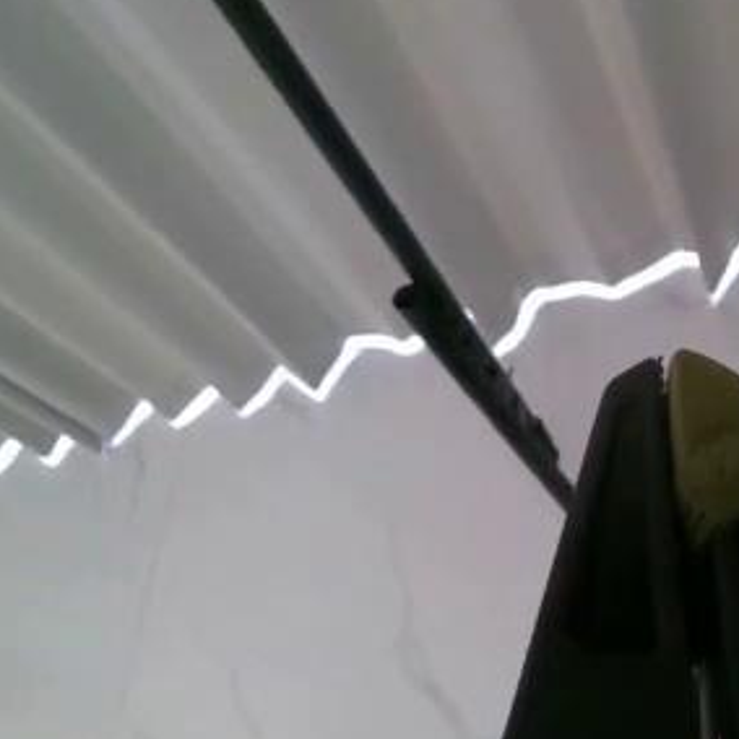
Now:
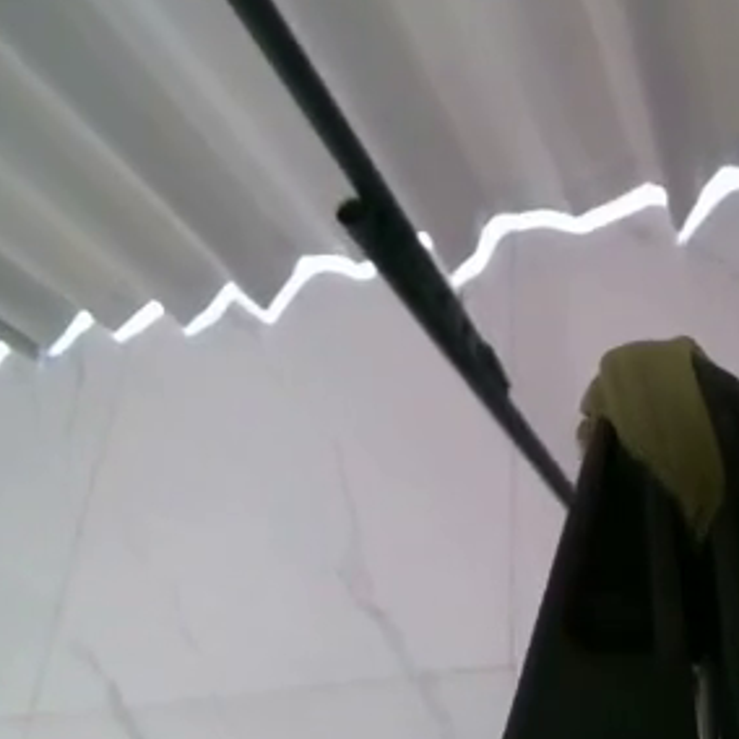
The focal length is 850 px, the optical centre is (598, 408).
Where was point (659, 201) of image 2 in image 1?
[692, 263]
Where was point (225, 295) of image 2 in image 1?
[275, 377]
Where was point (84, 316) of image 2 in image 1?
[144, 405]
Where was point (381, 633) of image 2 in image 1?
[438, 707]
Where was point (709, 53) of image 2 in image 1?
[732, 122]
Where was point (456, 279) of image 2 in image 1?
[499, 352]
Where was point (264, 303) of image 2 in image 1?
[313, 384]
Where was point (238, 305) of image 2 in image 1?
[288, 387]
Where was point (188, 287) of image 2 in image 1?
[240, 371]
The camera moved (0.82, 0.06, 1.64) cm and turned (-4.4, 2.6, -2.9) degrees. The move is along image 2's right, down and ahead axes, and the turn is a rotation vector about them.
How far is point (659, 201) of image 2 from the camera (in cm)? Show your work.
Match in image 1: (692, 263)
Lens distortion: small
Without the rotation = (692, 263) rotated by (4.4, -2.6, 2.9) degrees = (663, 200)
Shift in x = 663 - 659 = 4 px, too small to triangulate
Estimated depth ~ 142.7 cm
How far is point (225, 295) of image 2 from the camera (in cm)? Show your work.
Match in image 1: (275, 377)
Lens distortion: small
Without the rotation = (275, 377) rotated by (4.4, -2.6, 2.9) degrees = (231, 292)
Shift in x = 231 - 225 = 6 px, too small to triangulate
Estimated depth ~ 155.0 cm
